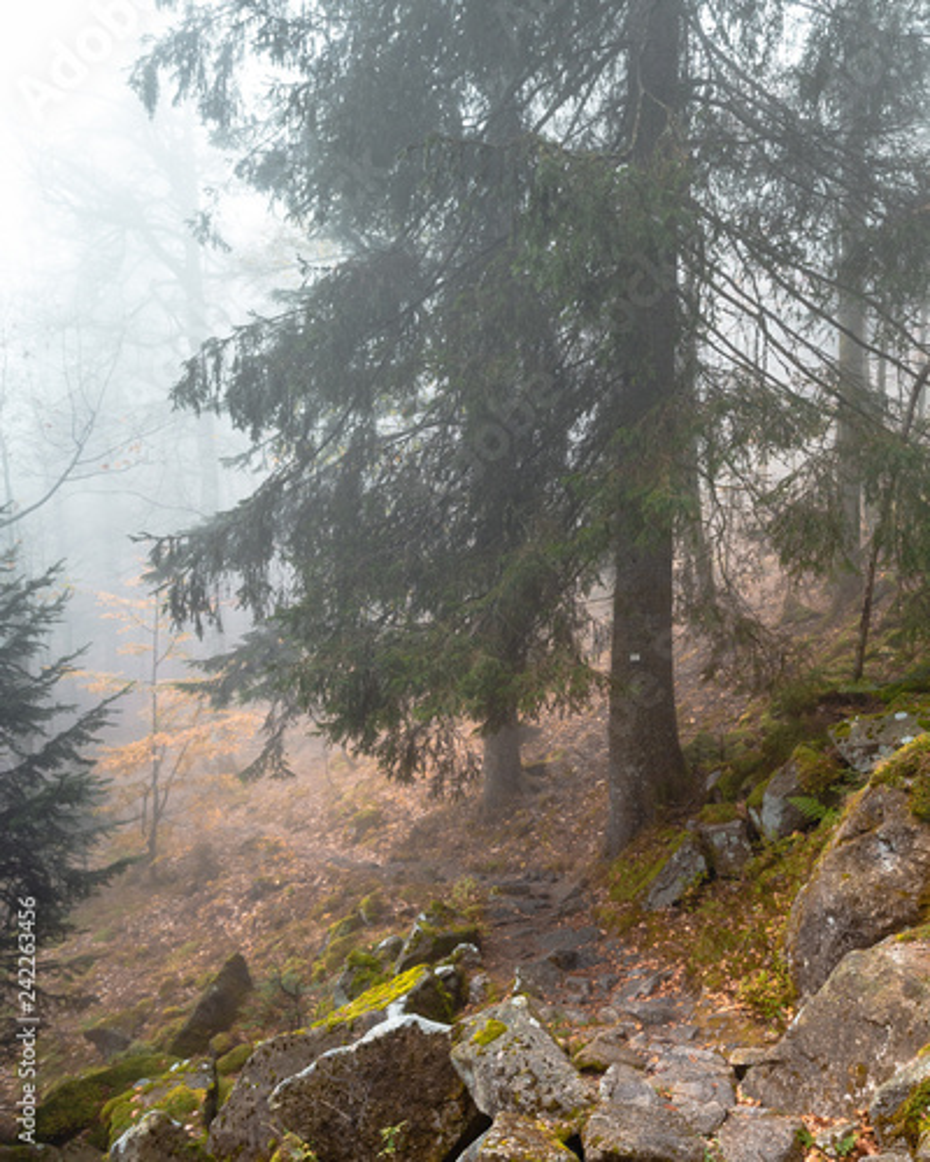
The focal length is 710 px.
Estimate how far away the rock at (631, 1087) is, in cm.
354.5
